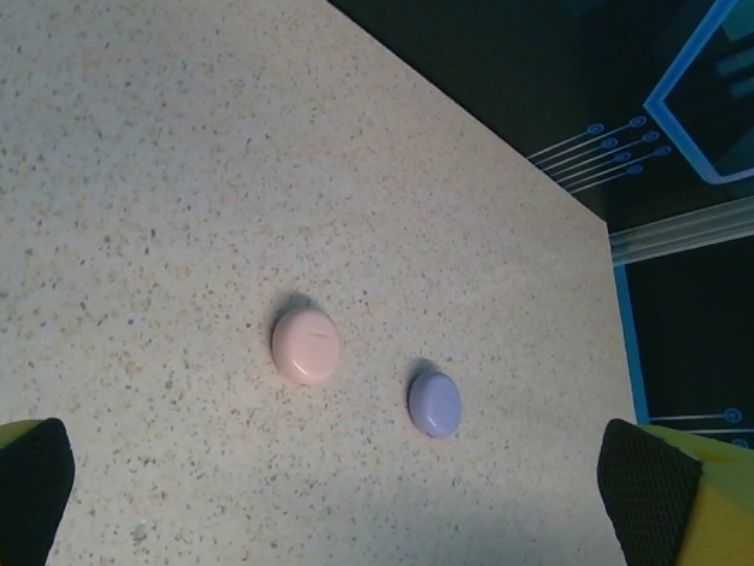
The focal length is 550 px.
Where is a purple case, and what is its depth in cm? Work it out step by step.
Location: (437, 403)
Opposite edges: (435, 372), (435, 437)
Apparent size = 437 − 372 = 65 px
Real size ≈ 4.7 cm
Depth = focal length × real size ÷ apparent size = 550 × 4.7 ÷ 65 = 39.8 cm
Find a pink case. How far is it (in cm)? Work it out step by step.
Location: (306, 345)
Opposite edges: (306, 308), (306, 383)
Apparent size = 383 − 308 = 75 px
Real size ≈ 4.6 cm
Depth = focal length × real size ÷ apparent size = 550 × 4.6 ÷ 75 = 33.7 cm
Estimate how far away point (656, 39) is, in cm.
50.6
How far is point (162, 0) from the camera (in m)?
0.36
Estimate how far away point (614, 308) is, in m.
0.75
